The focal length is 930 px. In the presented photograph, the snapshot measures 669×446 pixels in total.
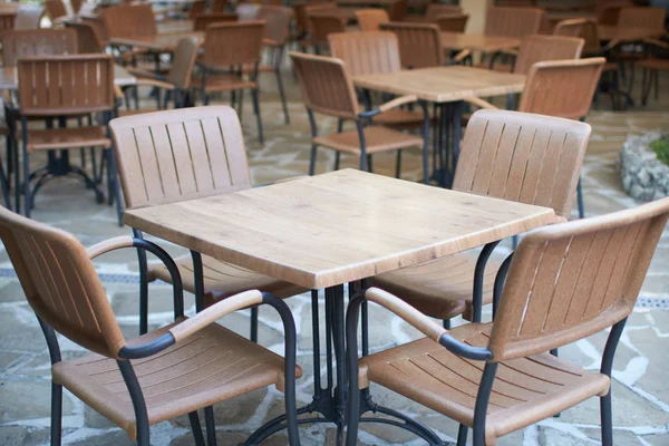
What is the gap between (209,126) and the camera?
3.14 m

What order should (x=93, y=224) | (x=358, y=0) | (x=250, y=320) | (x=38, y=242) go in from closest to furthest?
(x=38, y=242) → (x=250, y=320) → (x=93, y=224) → (x=358, y=0)

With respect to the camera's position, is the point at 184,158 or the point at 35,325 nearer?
the point at 184,158

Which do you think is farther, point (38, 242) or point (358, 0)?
point (358, 0)

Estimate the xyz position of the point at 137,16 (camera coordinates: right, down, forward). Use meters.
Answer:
(-1.64, -1.73, 7.80)

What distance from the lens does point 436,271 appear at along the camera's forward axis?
2.90 metres

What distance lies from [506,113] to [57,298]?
1.59 metres

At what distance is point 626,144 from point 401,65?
1629 millimetres

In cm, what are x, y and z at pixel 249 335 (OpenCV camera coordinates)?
(-33, 43, 358)

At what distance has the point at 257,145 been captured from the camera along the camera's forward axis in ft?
23.1

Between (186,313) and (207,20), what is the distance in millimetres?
5009

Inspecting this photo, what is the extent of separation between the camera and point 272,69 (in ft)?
24.9

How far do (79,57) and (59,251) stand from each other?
293 centimetres

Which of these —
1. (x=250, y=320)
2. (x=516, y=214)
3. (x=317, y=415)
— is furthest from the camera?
(x=250, y=320)

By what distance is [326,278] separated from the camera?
1.96 metres

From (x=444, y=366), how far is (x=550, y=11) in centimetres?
960

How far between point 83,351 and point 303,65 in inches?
82.8

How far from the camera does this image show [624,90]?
945 centimetres

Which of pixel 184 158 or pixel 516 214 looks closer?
pixel 516 214

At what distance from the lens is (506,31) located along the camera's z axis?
749 cm

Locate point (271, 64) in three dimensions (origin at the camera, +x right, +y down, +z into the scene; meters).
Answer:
(-0.76, -1.93, 11.32)

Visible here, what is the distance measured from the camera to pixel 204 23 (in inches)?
326

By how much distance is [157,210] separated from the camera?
8.33 feet
